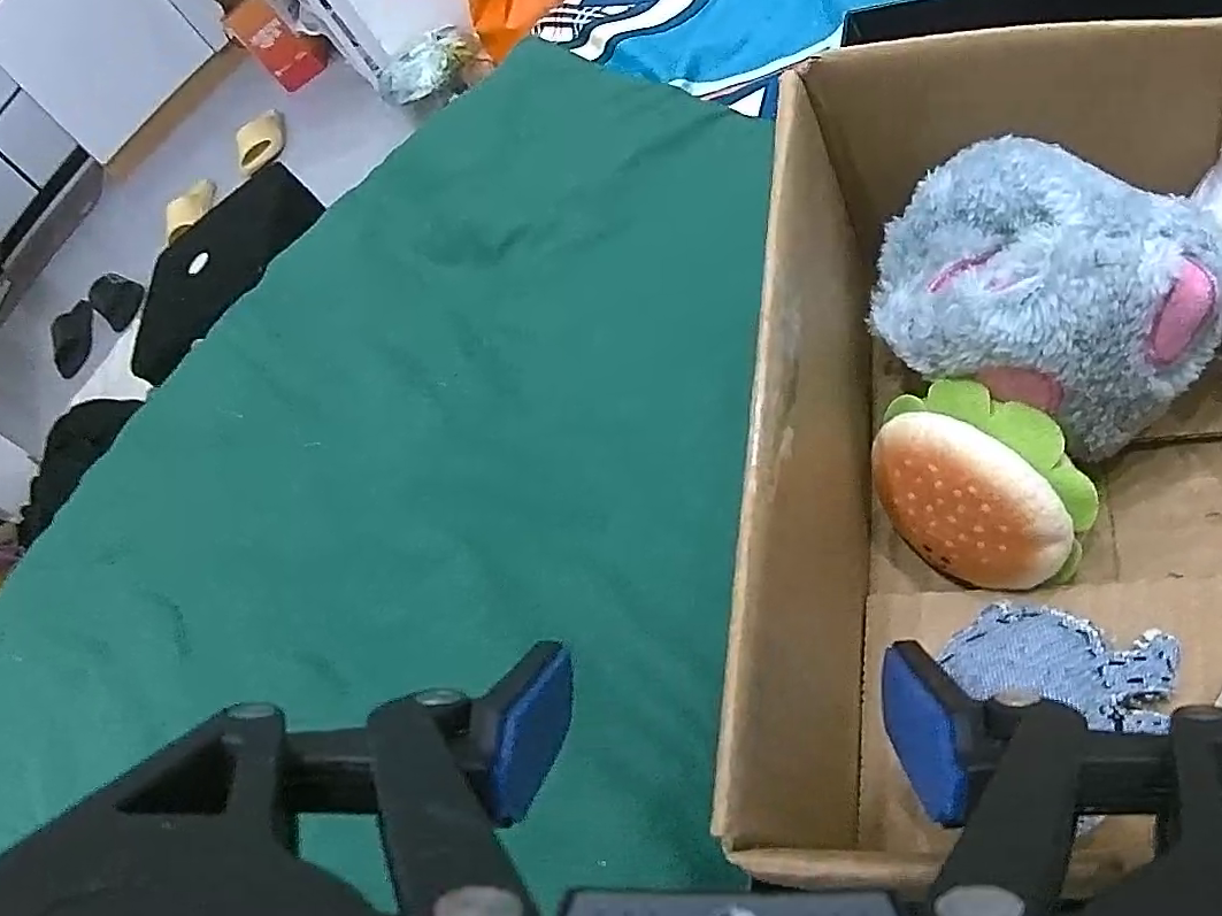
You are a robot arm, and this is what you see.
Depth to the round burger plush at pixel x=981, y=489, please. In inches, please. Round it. 8
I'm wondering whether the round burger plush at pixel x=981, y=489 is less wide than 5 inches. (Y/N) Y
